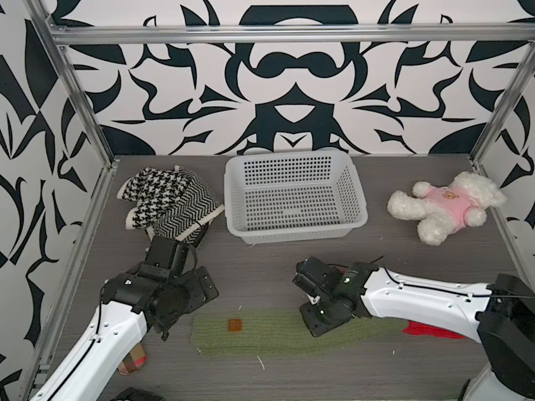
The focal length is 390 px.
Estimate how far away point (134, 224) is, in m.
0.952
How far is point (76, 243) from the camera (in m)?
1.087
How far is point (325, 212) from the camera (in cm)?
108.6
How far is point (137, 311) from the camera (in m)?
0.531
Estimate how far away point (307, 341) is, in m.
0.858
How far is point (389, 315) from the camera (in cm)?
58.9
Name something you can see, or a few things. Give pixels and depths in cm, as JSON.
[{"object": "white plastic basket", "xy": [268, 200], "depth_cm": 111.3}]
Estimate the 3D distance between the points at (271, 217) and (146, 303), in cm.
56.0
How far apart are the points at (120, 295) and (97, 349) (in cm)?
8.7
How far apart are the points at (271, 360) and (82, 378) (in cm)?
46.9
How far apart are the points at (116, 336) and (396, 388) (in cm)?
59.2
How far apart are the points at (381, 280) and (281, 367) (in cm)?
37.3
